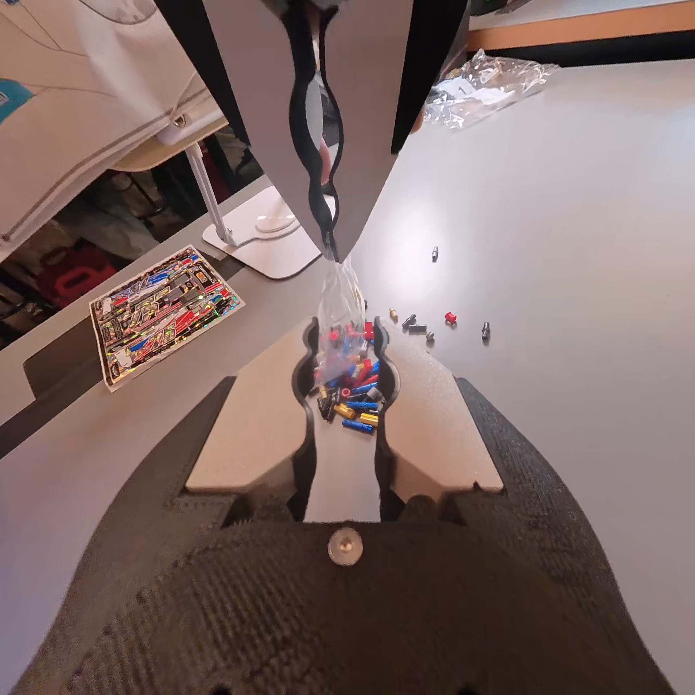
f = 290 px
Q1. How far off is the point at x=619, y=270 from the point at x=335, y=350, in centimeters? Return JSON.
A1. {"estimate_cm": 26.8}

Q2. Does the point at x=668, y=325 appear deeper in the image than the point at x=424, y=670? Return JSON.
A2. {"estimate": true}

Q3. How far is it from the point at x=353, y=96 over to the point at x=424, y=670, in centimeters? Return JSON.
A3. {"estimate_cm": 13.8}

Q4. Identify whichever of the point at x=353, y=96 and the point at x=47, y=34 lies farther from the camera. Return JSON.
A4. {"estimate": "point at x=47, y=34"}

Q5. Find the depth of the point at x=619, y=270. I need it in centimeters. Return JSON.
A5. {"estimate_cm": 25.4}

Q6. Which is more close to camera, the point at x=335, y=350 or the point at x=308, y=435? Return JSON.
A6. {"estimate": "point at x=308, y=435"}

